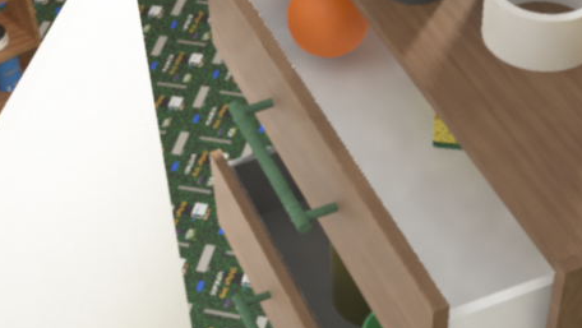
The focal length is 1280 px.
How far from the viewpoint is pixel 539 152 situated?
35.88 inches

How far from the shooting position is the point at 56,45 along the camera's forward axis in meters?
1.457

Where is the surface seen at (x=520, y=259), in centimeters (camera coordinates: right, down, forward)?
(17.6, 7.4, 99.8)

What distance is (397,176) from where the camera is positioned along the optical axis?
3.497ft

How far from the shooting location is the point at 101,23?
1.578 metres

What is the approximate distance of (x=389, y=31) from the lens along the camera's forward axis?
101.2 centimetres

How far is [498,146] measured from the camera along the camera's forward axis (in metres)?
0.918

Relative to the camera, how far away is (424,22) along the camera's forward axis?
1.017 meters

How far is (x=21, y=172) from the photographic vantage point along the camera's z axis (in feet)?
4.611

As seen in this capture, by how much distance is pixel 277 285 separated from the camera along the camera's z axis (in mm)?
1183

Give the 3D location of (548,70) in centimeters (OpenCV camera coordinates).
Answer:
(19.1, -6.9, 97.0)
